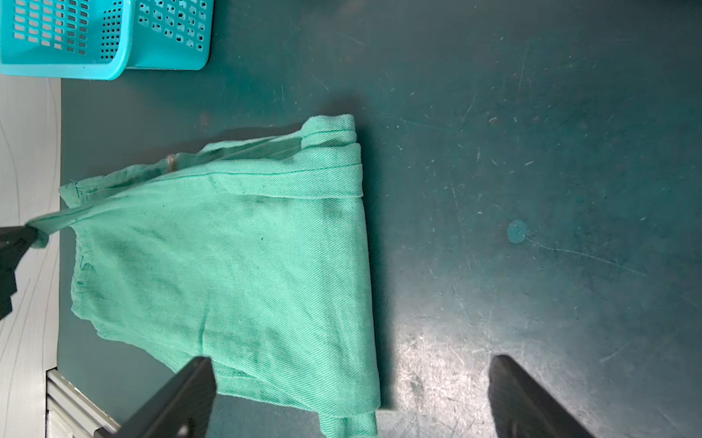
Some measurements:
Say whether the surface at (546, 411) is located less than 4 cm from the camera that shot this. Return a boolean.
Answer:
false
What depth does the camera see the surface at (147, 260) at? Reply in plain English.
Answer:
Approximately 40.4 cm.
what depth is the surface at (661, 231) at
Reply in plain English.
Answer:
The camera is 19.5 cm from the surface at (661, 231).
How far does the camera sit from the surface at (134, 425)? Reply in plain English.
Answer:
Close to 6.8 cm.
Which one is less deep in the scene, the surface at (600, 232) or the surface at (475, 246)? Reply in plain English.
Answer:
The surface at (600, 232), by the look of it.
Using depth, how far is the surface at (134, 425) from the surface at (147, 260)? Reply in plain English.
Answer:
Just about 39.7 cm.
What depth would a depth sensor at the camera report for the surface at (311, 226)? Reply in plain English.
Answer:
The surface at (311, 226) sits about 27.7 cm away.
